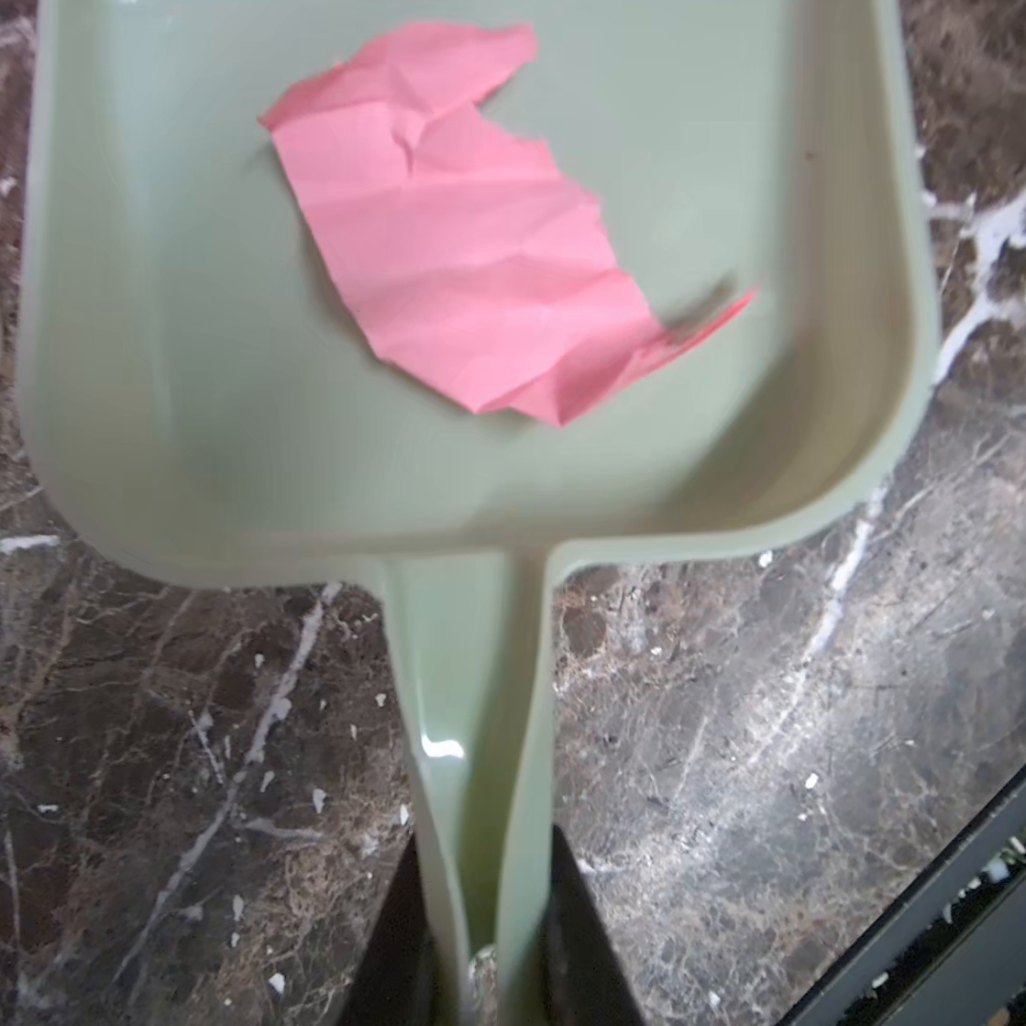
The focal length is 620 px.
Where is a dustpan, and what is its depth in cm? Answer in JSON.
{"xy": [238, 453], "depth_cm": 10.7}
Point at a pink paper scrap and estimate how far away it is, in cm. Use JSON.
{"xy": [489, 292], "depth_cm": 10.4}
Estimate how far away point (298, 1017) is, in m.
0.243
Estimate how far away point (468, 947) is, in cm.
7.0
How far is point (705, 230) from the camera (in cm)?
10.4
